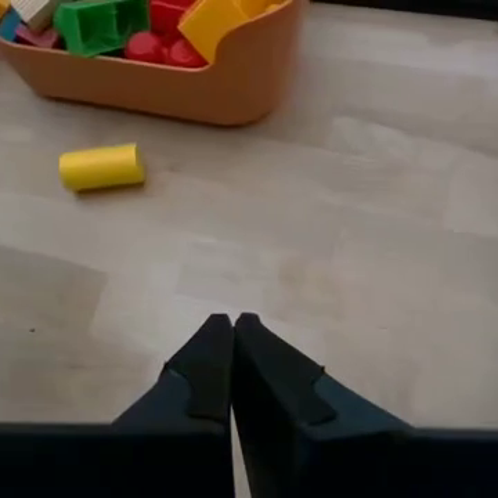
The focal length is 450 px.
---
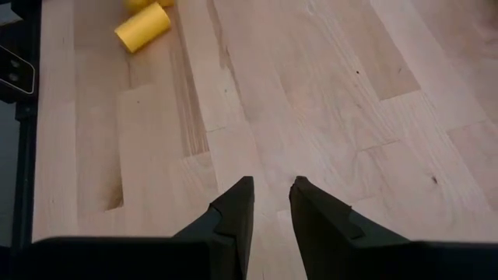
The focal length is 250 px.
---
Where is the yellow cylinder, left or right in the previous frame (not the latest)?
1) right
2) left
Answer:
2) left
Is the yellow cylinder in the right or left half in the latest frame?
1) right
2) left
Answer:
2) left
